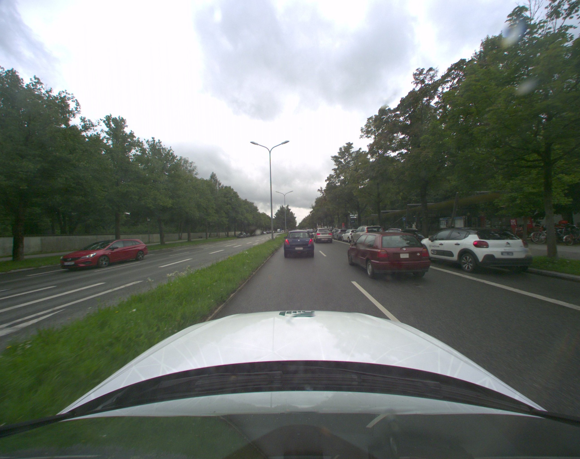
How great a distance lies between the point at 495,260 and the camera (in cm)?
658

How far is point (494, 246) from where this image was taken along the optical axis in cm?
671

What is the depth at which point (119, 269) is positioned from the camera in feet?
34.2

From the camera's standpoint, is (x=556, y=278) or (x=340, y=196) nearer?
(x=556, y=278)

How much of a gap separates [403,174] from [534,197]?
8.58m

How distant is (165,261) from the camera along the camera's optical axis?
1286 centimetres

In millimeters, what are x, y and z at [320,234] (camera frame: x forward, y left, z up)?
(22954, -2788, -621)

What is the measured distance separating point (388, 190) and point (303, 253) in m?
15.5

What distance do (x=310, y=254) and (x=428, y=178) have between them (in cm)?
865

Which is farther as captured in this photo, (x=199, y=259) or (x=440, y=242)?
(x=199, y=259)

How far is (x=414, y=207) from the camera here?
2938cm

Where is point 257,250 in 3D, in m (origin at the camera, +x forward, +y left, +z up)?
(11.74, 1.96, -1.19)

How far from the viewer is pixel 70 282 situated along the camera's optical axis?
792 cm

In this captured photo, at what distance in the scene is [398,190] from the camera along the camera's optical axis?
14397 mm

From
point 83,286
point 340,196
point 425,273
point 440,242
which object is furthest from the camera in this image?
point 340,196

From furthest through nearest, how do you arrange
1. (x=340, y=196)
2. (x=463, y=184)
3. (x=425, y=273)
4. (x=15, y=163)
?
(x=340, y=196), (x=15, y=163), (x=463, y=184), (x=425, y=273)

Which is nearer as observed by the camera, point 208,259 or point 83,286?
point 83,286

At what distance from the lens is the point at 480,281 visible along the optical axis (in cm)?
593

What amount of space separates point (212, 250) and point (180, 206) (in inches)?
463

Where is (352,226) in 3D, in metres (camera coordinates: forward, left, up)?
(67.14, -17.97, 0.65)

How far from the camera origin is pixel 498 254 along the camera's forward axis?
663 cm

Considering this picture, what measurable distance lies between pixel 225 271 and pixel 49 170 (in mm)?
13732

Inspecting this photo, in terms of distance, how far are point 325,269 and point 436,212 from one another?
2872 centimetres
